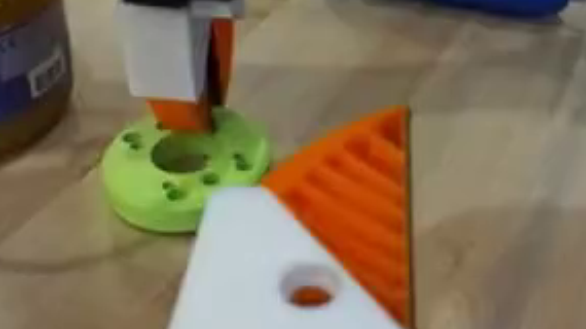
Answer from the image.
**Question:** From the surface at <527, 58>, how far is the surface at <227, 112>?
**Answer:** 21.9 cm

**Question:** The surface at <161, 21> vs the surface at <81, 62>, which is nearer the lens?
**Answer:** the surface at <161, 21>

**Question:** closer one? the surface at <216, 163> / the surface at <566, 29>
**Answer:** the surface at <216, 163>

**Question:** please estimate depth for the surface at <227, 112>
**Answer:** 44.0 cm

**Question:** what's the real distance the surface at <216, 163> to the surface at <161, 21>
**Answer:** 8.9 cm

